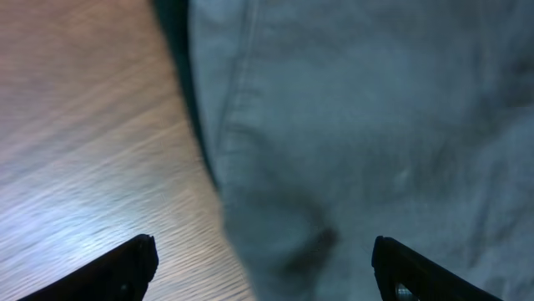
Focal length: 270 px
Measured at the fingertips, my distance to the dark strip at (x=180, y=50) is 109 mm.
The along-axis distance from the fingertips to the grey shorts at (x=376, y=125) works out to 55 mm.
Aligning the fingers with the grey shorts at (x=376, y=125), as seen in the wrist camera, takes a vertical move of 27 mm up.
To reach the grey shorts at (x=376, y=125), the hand has to go right.
